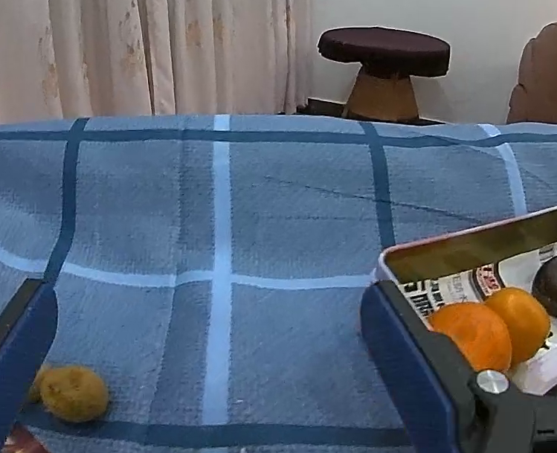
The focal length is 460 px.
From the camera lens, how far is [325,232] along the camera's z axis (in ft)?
0.958

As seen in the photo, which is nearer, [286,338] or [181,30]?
[286,338]

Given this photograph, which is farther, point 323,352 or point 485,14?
point 485,14

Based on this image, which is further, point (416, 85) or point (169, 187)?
point (416, 85)

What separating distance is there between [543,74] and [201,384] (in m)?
1.722

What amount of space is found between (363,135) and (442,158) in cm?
6.1

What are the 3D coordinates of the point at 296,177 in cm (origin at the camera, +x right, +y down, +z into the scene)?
(1.2, -3.2, 29.8)

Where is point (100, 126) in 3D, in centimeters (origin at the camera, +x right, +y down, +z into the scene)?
(-12.7, -7.0, 30.5)

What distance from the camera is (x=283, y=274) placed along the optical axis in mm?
275

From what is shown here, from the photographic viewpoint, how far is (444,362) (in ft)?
0.288

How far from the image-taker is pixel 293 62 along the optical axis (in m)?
2.346

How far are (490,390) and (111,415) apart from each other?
0.162 meters

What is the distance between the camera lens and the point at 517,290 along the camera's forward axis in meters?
0.212

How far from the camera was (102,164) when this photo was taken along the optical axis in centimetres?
29.2

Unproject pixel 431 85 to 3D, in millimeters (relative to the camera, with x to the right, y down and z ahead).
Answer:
(886, -761, 2399)

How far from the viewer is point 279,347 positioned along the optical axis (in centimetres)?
22.3

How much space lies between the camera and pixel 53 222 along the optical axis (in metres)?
0.284

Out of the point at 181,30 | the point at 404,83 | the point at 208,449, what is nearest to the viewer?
the point at 208,449

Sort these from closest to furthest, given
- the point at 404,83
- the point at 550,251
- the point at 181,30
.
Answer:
1. the point at 550,251
2. the point at 181,30
3. the point at 404,83

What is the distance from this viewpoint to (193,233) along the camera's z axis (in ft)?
0.948

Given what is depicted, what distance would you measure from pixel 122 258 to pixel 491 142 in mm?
277

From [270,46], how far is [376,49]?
0.548 metres

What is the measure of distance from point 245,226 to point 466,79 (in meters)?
2.417
